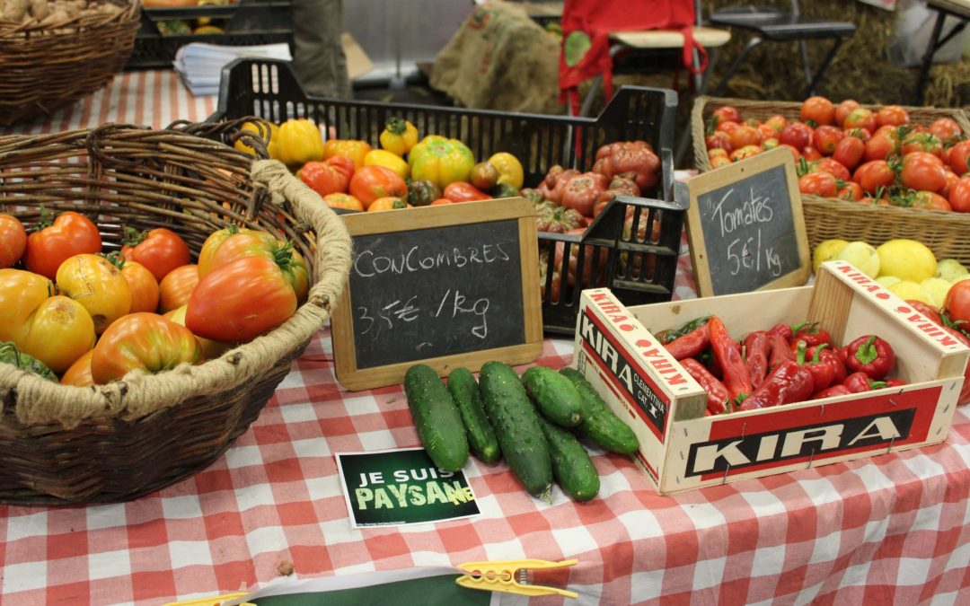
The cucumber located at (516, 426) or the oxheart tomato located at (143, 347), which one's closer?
the oxheart tomato
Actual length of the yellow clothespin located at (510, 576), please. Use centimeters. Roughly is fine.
10 cm
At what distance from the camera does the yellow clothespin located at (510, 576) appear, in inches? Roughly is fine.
41 in
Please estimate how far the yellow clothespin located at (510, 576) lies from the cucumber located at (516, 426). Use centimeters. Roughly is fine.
15 cm
